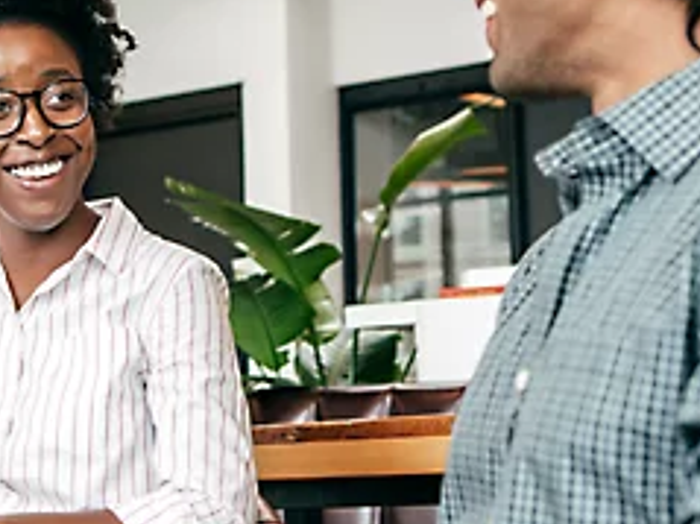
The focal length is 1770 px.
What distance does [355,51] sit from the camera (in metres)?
6.34

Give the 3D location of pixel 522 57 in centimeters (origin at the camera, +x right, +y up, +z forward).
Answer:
(12, 14, 120)

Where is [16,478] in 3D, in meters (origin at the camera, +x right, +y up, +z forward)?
(-0.38, -0.25, 1.99)

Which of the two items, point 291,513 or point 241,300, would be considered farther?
point 241,300

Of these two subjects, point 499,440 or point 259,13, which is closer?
point 499,440

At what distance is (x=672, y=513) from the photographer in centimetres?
99

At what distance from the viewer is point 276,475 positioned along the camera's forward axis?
7.45ft

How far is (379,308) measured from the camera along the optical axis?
184 inches

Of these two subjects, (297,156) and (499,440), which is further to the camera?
(297,156)

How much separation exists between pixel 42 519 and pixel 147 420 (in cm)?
21

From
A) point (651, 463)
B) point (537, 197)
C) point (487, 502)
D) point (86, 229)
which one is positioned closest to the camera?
point (651, 463)

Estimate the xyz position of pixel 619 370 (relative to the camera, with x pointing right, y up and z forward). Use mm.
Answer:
(150, -60, 998)

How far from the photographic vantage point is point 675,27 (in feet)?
3.82

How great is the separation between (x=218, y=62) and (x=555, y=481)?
543 cm

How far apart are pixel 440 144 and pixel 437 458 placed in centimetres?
222

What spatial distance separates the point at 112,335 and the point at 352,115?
444cm

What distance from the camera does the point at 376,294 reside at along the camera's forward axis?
6.38 metres

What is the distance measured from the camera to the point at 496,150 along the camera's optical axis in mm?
6224

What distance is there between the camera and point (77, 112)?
7.20 ft

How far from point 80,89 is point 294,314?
1664 millimetres

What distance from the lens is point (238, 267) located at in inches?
171

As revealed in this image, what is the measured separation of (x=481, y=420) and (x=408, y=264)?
5.21m

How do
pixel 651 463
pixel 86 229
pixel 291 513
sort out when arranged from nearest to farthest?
1. pixel 651 463
2. pixel 86 229
3. pixel 291 513
